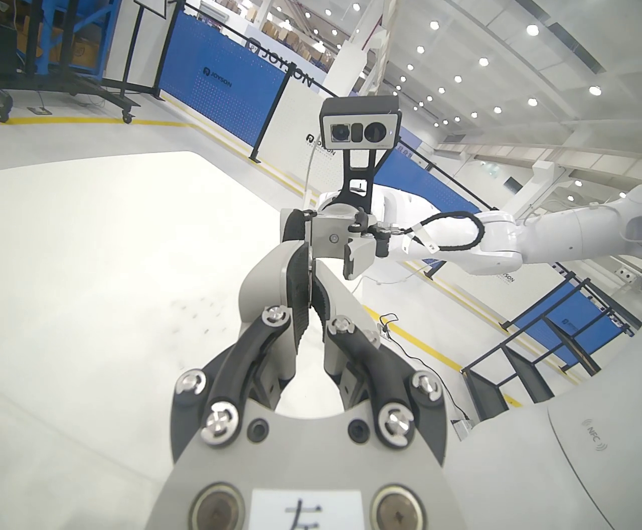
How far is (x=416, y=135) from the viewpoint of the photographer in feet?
21.005

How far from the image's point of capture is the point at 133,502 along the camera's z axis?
15.9 centimetres

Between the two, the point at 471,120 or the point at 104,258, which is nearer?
the point at 104,258

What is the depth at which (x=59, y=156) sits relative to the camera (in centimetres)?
131.6

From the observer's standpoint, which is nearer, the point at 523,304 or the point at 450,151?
the point at 523,304

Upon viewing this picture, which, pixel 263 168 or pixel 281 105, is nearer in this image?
pixel 281 105

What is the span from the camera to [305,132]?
289.6 cm

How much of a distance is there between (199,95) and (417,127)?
18.715ft

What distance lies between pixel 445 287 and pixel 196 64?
4472mm

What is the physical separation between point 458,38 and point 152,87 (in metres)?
5.030

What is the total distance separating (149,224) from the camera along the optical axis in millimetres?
363

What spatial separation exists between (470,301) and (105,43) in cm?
553.4

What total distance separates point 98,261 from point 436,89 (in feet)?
24.508

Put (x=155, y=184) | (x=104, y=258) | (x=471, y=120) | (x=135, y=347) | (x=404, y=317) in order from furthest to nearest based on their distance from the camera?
(x=471, y=120) → (x=404, y=317) → (x=155, y=184) → (x=104, y=258) → (x=135, y=347)

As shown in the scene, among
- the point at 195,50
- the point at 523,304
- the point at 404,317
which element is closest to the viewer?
the point at 404,317

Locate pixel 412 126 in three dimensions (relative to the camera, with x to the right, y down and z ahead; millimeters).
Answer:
(2710, -3725, 6326)

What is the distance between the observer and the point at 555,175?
13.495 feet

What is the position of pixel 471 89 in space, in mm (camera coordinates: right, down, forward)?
(3478, -3817, 4929)

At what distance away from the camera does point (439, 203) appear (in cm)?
305.0

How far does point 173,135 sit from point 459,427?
133.86 inches

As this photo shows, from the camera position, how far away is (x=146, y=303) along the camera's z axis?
0.275m

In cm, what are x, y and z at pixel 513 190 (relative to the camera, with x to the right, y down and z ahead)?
(452.7, -167.5, 516.7)

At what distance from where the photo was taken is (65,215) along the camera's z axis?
290mm
